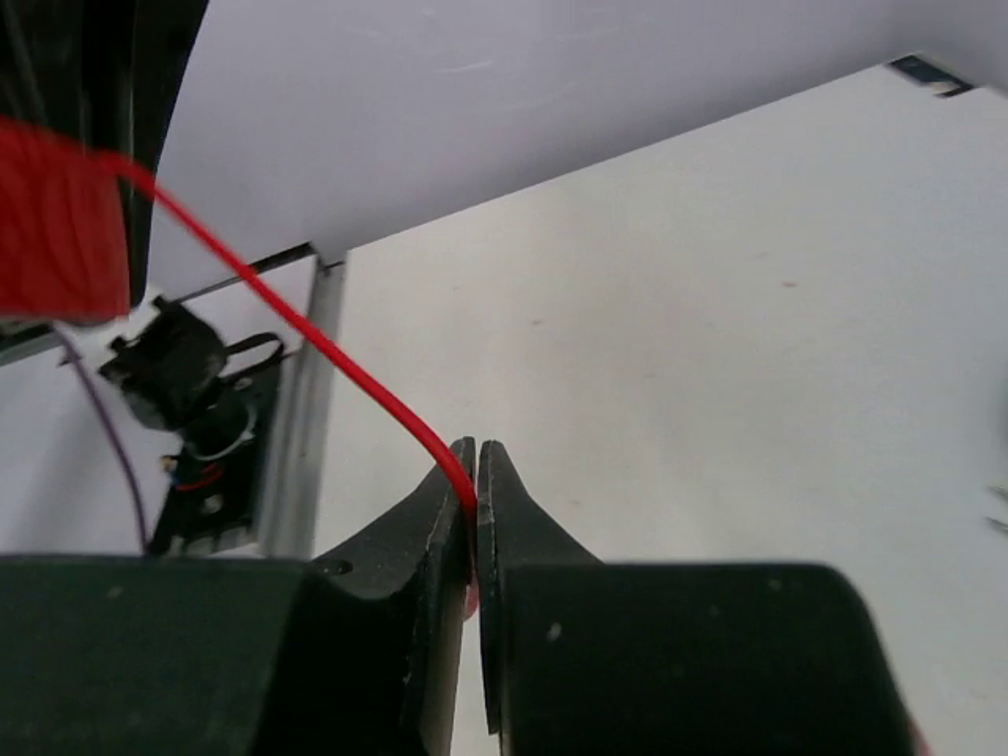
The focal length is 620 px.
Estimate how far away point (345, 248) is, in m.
0.811
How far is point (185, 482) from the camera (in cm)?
55.4
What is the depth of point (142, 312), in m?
0.477
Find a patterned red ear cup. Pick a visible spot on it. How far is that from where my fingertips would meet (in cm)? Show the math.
Where the fingertips would meet: pixel (478, 456), depth ≈ 14.9 cm
Patterned red ear cup: pixel (65, 259), depth ≈ 12.7 cm
Forward = object depth − fingertip depth = 12.7 − 14.9 = -2.2 cm
Right of the fingertips ≈ -8.5 cm
Down from the fingertips ≈ -4.3 cm
Straight-line distance = √(forward² + right² + down²) = √((-2.2)² + (-8.5)² + (-4.3)²) = 9.8 cm
